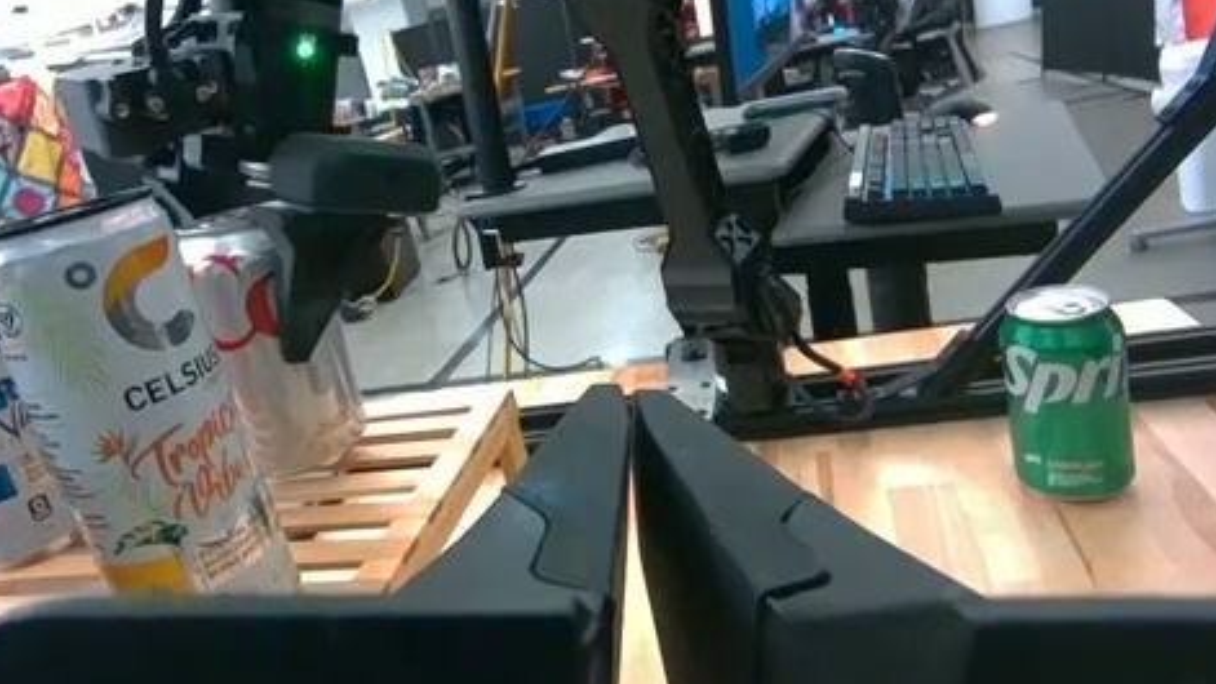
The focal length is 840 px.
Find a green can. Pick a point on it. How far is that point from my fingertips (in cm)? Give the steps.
Where the fingertips would meet: at (629, 422), depth ~ 11.0 cm
Green can: at (1064, 331), depth ~ 47.9 cm
Ahead = object depth - fingertip depth = 47.9 - 11.0 = 36.9 cm
Right of the fingertips ~ 28.6 cm
Down from the fingertips ~ 1.3 cm
Distance = sqrt(ahead**2 + right**2 + down**2) = sqrt(36.9**2 + 28.6**2 + 1.3**2) = 46.7 cm
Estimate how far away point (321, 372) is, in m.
0.40
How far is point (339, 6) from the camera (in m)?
0.37
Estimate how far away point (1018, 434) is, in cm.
52.0
